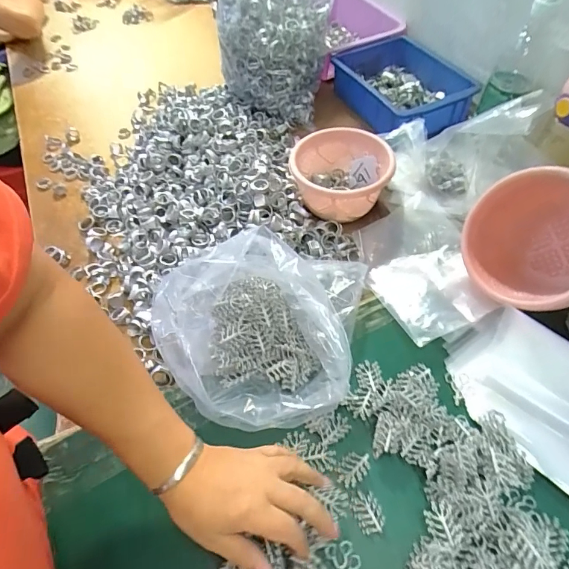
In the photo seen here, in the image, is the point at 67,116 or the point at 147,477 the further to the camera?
the point at 67,116

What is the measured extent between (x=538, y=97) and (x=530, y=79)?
124 millimetres

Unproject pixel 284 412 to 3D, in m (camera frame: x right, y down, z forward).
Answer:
(0.000, 0.131, 0.403)

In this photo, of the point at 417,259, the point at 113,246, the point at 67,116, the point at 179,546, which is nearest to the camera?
the point at 179,546

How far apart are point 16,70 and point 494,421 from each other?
126.4 cm

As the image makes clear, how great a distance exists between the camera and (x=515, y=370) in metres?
0.400

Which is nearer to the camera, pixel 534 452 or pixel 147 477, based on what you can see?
pixel 147 477

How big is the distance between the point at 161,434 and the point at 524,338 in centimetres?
37.0

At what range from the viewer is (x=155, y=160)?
0.663 meters

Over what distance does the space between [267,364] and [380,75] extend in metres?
0.649

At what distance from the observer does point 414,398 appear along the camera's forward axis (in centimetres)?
41.5

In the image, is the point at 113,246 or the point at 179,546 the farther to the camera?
the point at 113,246

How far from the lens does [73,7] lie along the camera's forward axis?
1231mm

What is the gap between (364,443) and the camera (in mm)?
408

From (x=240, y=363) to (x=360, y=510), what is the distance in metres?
0.184

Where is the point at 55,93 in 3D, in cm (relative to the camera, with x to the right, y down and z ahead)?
(-52.2, -43.5, 89.7)

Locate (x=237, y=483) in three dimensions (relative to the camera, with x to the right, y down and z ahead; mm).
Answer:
(-38, 163, 322)

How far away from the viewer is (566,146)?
55.8cm

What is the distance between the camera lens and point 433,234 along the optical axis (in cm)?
54.2

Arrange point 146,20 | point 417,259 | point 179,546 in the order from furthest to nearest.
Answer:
point 146,20
point 417,259
point 179,546

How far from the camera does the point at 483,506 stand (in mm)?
360

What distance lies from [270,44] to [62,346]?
0.616 metres

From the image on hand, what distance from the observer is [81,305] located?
0.982ft
